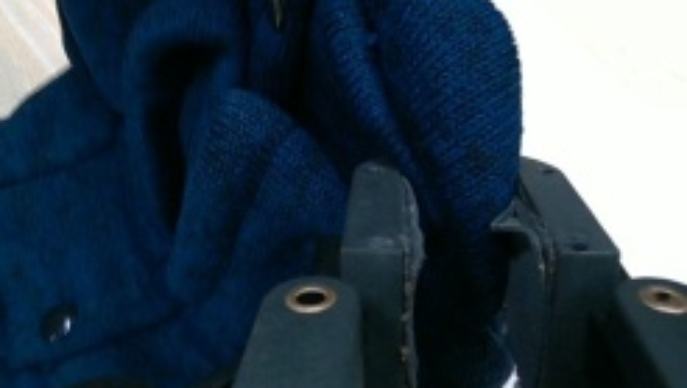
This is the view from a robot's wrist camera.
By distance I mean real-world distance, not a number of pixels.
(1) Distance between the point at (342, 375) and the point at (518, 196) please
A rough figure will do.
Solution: 44 millimeters
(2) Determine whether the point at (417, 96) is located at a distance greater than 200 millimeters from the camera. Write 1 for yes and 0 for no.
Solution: 0
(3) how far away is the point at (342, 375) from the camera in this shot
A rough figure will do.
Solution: 59 millimeters
